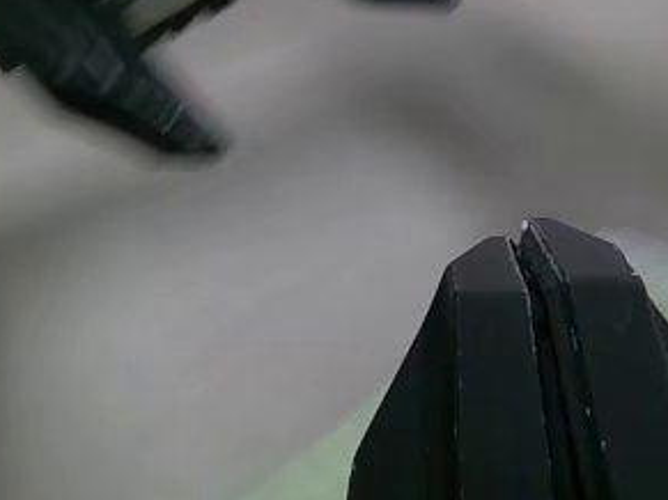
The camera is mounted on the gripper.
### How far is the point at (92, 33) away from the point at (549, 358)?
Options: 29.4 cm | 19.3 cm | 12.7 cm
12.7 cm

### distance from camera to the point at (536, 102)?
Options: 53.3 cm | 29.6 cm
29.6 cm

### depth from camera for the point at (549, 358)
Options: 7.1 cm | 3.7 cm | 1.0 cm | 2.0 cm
7.1 cm

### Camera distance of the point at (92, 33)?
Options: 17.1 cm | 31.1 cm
17.1 cm

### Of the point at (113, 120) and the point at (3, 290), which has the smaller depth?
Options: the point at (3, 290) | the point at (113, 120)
the point at (113, 120)

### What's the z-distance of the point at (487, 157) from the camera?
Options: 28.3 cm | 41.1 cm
28.3 cm

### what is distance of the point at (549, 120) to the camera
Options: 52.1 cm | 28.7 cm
28.7 cm

